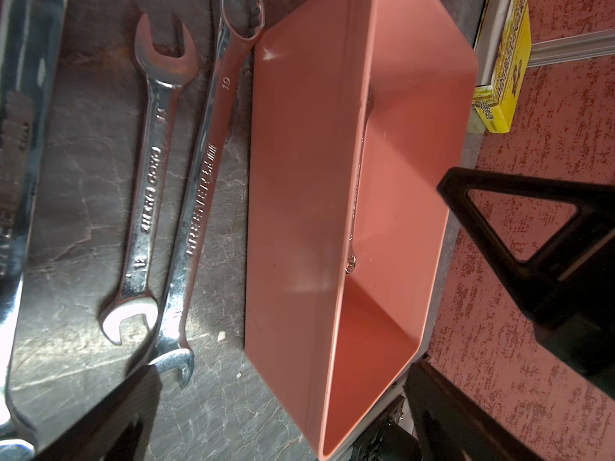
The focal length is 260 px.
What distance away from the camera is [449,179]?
168 millimetres

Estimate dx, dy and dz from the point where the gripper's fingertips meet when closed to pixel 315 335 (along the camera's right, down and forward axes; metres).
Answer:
(0.013, 0.002, 0.042)

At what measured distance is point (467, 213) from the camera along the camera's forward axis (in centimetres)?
16.0

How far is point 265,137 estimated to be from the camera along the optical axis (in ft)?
0.507

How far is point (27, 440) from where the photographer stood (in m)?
0.106

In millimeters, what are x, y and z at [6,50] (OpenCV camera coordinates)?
(-106, -59, 81)

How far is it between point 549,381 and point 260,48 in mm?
833

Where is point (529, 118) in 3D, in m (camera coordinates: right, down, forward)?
(0.515, -0.246, 0.655)

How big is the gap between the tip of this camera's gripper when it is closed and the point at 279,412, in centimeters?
20.7

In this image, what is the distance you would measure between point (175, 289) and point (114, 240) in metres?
0.040

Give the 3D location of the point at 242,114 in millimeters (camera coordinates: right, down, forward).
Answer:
(-41, -68, 159)

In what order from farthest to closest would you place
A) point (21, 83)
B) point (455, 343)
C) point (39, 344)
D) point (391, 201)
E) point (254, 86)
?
1. point (455, 343)
2. point (391, 201)
3. point (254, 86)
4. point (39, 344)
5. point (21, 83)

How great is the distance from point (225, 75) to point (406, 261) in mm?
212

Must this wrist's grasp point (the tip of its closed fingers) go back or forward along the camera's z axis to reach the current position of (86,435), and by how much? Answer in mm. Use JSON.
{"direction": "back", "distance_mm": 36}

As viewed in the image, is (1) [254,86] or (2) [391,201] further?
(2) [391,201]

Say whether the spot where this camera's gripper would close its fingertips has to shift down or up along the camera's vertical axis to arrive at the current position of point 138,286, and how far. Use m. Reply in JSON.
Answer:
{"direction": "up", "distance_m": 0.022}

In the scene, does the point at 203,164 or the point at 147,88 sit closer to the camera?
the point at 147,88

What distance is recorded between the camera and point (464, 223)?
162mm

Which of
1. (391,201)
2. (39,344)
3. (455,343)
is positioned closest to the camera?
(39,344)

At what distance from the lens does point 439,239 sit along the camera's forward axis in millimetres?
242

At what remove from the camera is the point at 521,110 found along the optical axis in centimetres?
66.4

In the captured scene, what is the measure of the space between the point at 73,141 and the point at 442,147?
0.820 feet

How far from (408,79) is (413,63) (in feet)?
0.076

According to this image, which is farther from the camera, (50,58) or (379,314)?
(379,314)

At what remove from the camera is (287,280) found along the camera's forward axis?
0.151 m

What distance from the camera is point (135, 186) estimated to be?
0.120 m

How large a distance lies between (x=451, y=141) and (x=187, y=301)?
0.759 ft
